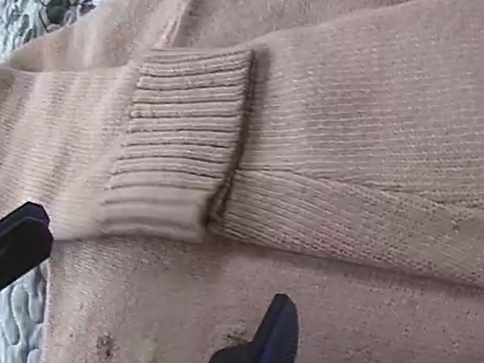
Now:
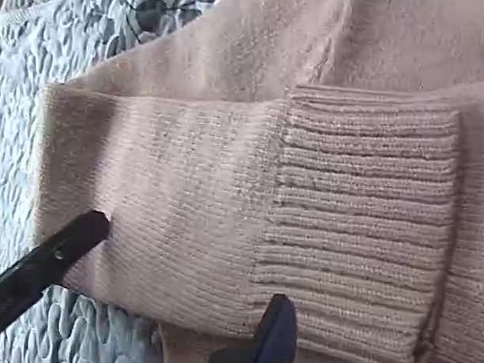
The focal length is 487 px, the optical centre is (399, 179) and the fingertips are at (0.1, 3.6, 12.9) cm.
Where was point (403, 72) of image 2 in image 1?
[225, 35]
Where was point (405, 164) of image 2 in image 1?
[212, 91]
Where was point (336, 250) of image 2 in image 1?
[161, 156]
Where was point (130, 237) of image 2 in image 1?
[26, 177]
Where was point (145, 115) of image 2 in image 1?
[46, 85]
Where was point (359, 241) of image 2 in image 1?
[177, 148]
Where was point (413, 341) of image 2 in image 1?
[204, 211]
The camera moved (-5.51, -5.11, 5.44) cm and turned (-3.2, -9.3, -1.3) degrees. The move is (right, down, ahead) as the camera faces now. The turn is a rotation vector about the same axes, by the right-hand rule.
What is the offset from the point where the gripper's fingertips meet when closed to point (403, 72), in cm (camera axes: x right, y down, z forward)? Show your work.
Same point in image 1: (225, 35)
Lens distortion: too large to triangulate
Depth by eye ≈ 19.7 cm
Right of the camera = (x - centre x) * depth / focal length = (403 - 399) * 19.7 / 487 = 0.2 cm
Down from the camera = (y - centre y) * depth / focal length = (72 - 179) * 19.7 / 487 = -4.3 cm
From the fingertips = (right, down, depth) - fingertips = (0.2, -4.3, 19.7) - (0.1, 3.6, 12.9) = (0.1, -7.9, 6.8) cm
Between the fingers? no
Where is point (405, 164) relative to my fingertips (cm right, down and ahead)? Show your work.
Same point in image 1: (212, 91)
Lens distortion: too large to triangulate
Depth by eye ≈ 18.2 cm
Right of the camera = (x - centre x) * depth / focal length = (405 - 399) * 18.2 / 487 = 0.2 cm
Down from the camera = (y - centre y) * depth / focal length = (164 - 179) * 18.2 / 487 = -0.6 cm
From the fingertips = (right, down, depth) - fingertips = (0.2, -0.6, 18.2) - (0.1, 3.6, 12.9) = (0.1, -4.2, 5.3) cm
Between the fingers? no
